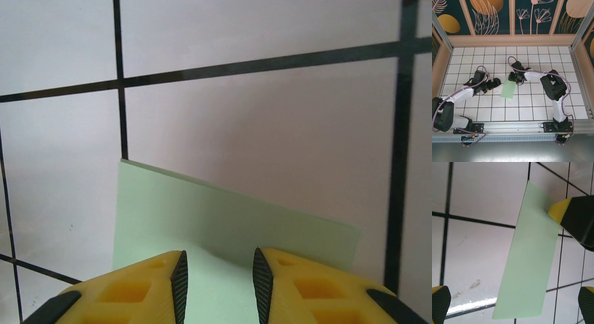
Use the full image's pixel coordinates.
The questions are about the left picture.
planar end effector move to the paper near (222, 223) (cm) = right by 0.0, up by 0.9
